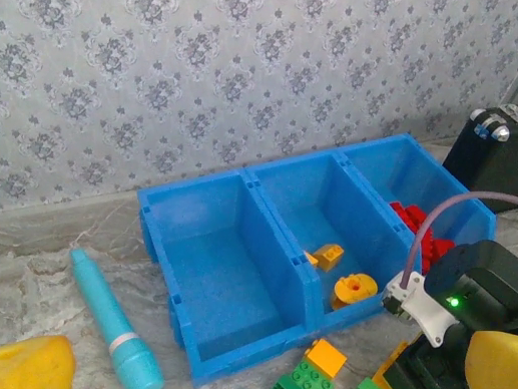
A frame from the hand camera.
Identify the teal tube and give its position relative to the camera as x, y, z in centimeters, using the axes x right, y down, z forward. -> (-13.8, 17.2, 42.7)
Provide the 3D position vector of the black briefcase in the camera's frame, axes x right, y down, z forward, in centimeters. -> (35.5, -8.3, 55.3)
